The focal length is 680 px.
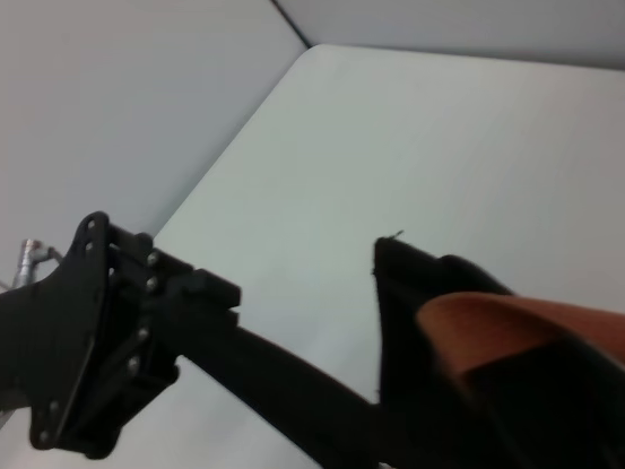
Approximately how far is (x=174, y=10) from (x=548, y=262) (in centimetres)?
45.4

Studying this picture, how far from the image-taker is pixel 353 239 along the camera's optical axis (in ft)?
1.777

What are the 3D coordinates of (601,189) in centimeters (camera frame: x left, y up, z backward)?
(-18.1, 2.8, -43.4)

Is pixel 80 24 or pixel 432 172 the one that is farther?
pixel 80 24

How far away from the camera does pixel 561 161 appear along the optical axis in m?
0.466

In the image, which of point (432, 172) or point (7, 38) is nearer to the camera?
point (432, 172)

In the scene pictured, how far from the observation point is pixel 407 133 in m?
0.579

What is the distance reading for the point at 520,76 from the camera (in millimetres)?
537

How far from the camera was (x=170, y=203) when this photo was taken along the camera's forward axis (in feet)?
2.454

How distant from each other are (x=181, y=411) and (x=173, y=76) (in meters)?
0.344

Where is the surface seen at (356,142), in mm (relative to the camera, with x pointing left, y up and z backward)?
(-40, 82, -615)

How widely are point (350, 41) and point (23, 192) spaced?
35.7cm

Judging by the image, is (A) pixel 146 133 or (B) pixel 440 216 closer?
(B) pixel 440 216

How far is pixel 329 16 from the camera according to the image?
0.692 meters

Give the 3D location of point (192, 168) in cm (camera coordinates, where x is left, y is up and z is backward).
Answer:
(13.2, 7.2, -75.0)

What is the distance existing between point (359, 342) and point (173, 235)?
30.5 cm

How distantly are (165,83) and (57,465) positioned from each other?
1.244 ft

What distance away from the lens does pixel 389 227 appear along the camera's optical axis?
52.6cm

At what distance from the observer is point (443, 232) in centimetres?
48.9

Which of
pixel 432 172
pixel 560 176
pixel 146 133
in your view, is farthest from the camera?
pixel 146 133

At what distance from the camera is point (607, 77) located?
1.592 ft

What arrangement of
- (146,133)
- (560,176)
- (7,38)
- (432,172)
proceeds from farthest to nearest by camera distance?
(146,133) → (7,38) → (432,172) → (560,176)

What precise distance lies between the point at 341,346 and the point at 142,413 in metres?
0.203
